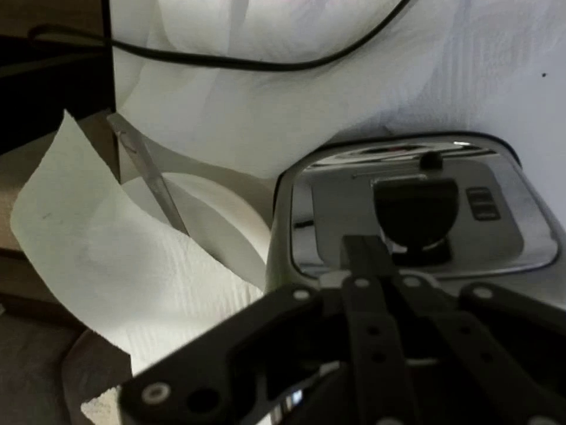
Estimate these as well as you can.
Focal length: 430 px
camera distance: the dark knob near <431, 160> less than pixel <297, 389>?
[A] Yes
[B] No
[B]
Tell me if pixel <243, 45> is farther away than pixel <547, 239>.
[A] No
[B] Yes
[B]
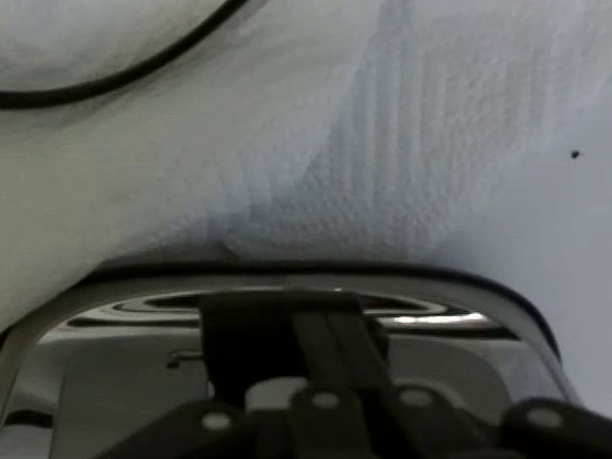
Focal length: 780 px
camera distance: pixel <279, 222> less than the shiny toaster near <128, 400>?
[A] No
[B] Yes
[A]
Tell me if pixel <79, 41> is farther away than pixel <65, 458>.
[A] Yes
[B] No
[A]
